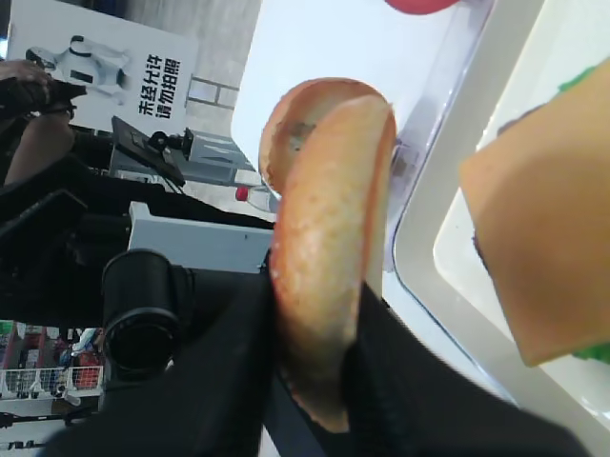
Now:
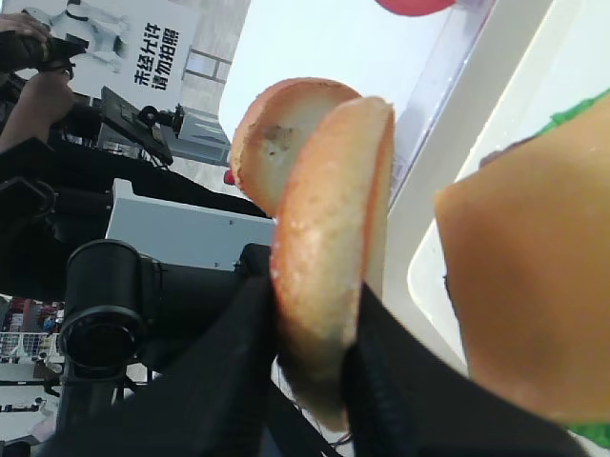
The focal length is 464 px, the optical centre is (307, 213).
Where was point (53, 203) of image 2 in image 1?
[74, 228]
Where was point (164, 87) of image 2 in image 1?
[168, 115]
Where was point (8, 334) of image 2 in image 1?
[24, 371]
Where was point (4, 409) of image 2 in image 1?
[25, 445]
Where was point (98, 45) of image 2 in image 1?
[102, 79]
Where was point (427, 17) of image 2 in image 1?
[434, 15]
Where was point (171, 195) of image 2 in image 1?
[184, 216]
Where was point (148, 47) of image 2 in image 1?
[150, 77]
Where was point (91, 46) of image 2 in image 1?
[95, 80]
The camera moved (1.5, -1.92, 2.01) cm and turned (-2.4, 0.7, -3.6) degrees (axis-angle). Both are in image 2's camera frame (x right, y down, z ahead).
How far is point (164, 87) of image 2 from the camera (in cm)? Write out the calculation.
Match in image 1: (168, 115)
Lens distortion: small
With the camera's turn undone = (168, 115) rotated by (2.4, -0.7, 3.6) degrees = (167, 85)
Shift in x = 167 - 164 = 3 px, too small to triangulate
Depth ≈ 304.5 cm
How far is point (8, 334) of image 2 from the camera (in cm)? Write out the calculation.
Match in image 1: (24, 371)
Lens distortion: small
With the camera's turn undone = (24, 371) rotated by (2.4, -0.7, 3.6) degrees = (11, 333)
Shift in x = 11 - 8 = 3 px, too small to triangulate
Depth ≈ 405.1 cm
